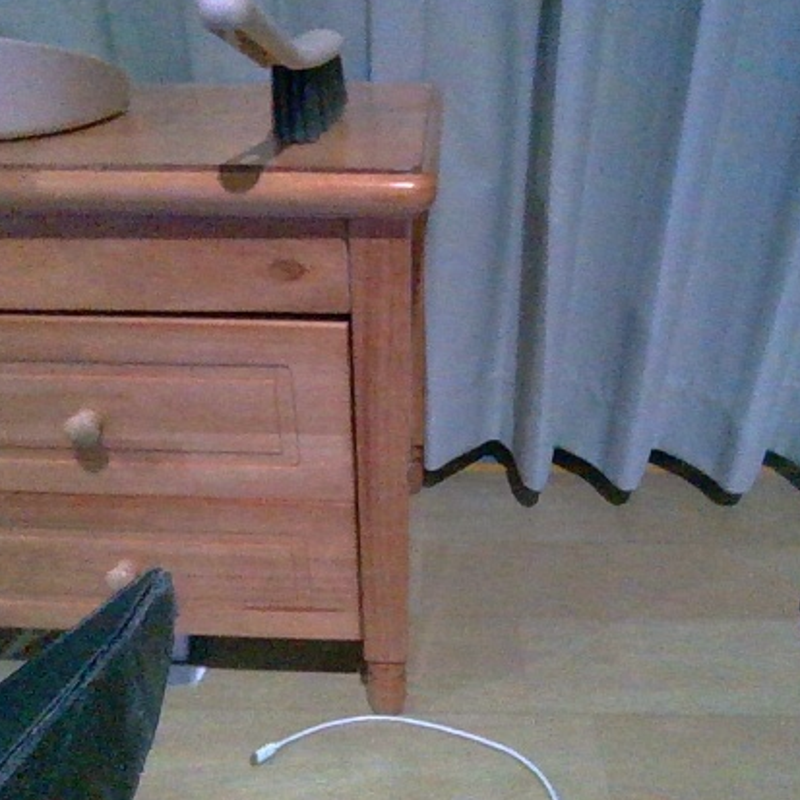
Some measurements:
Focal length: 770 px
In the gripper's camera frame: up or down to point at the brush handle at x=219, y=4? Return JSON.
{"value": "up"}
What's the horizontal offset of the brush handle at x=219, y=4 from the tool tip in this view, in meters? Roughly is fine. Return JSON. Use signs: + is right.
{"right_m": -0.13}
Question for the scene: gripper goes 0.2 meters ahead in its facing direction — is the brush handle at x=219, y=4 still beyond it? Return JSON.
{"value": true}
